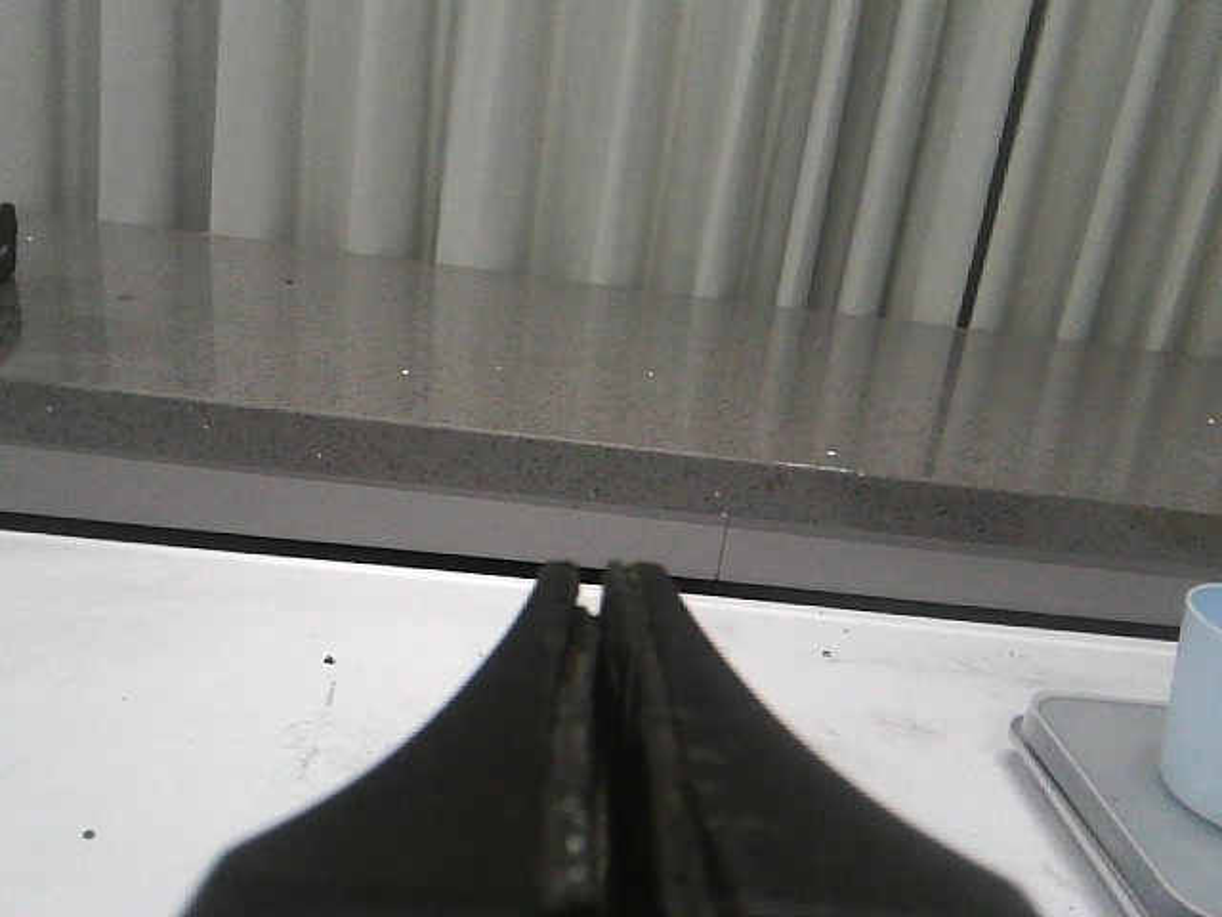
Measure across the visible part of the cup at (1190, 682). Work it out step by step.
Actual size ≈ 8.8 cm
Edge pixels: (1190, 591), (1190, 807)
Size in pixels = 807 − 591 = 216 px
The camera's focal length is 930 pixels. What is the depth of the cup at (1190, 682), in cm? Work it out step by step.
Distance = focal length × actual size / size in pixels = 930 × 8.8 / 216 = 37.9 cm
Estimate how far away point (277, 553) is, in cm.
59.5
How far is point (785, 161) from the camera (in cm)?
116.9
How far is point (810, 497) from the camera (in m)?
0.587
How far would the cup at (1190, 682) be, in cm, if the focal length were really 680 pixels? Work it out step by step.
Distance = focal length × actual size / size in pixels = 680 × 8.8 / 216 = 27.7 cm
